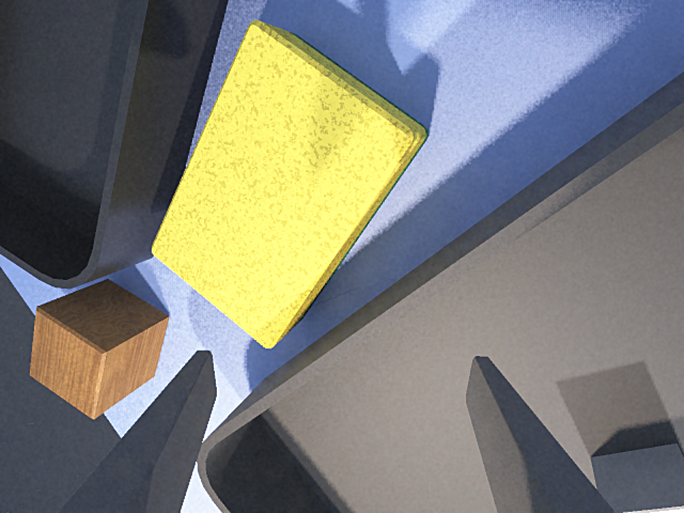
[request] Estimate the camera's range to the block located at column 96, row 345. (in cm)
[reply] Somewhere near 22 centimetres.
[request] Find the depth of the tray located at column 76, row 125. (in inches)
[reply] Estimated at 9 inches.
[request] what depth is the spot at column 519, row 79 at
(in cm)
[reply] Roughly 16 centimetres from the viewpoint.
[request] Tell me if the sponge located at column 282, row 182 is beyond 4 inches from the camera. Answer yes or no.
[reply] Yes.
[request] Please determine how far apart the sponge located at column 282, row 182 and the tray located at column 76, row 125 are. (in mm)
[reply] They're about 144 millimetres apart.
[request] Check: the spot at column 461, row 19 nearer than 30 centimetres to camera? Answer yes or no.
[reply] Yes.
